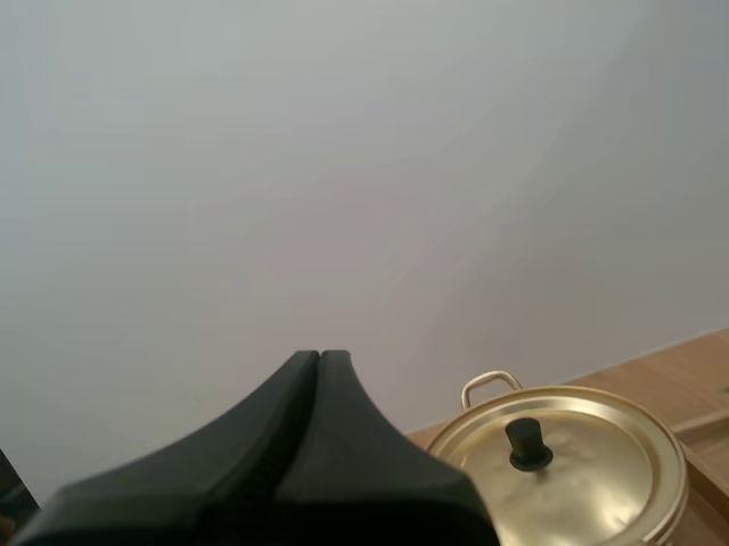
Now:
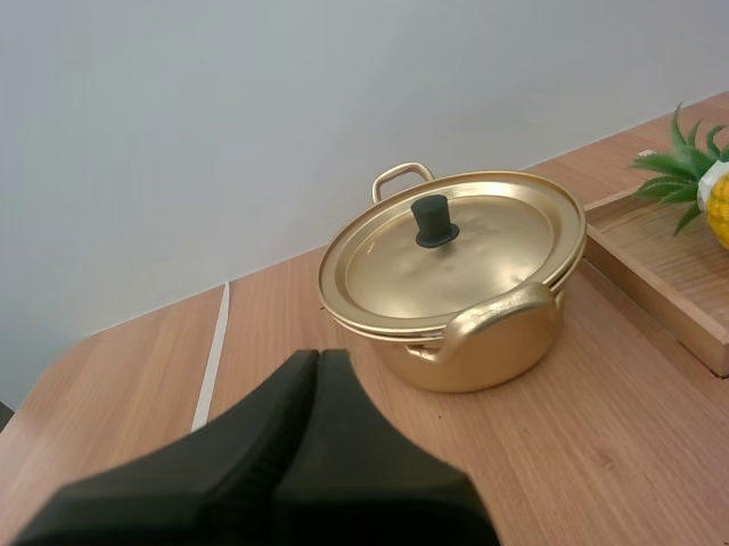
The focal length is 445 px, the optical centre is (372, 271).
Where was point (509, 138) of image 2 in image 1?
[591, 340]
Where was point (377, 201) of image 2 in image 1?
[467, 408]
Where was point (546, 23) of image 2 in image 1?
[617, 243]
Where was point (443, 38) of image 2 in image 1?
[524, 256]
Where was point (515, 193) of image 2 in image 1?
[607, 415]
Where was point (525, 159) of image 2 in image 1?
[609, 360]
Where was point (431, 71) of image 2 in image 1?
[513, 282]
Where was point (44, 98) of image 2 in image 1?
[193, 300]
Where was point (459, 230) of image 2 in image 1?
[553, 454]
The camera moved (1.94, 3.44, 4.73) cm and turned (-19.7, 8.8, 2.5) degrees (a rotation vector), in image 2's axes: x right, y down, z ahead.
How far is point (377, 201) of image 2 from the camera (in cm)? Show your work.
Same point in image 1: (467, 408)
Lens distortion: small
With the camera's turn undone = (467, 408) rotated by (19.7, -8.8, -2.5) degrees = (396, 247)
Parallax in y = 247 - 201 = 46 px
Pixels from centre = 247 - 271 = -24 px
Depth = (focal length · move down - pixels from centre · move ahead) / parallax = (445 · 3.44 - (-24) · 4.73) / 46 = (1530.8 - (-113.52)) / 46 = 1644.32 / 46 = 35.7 cm
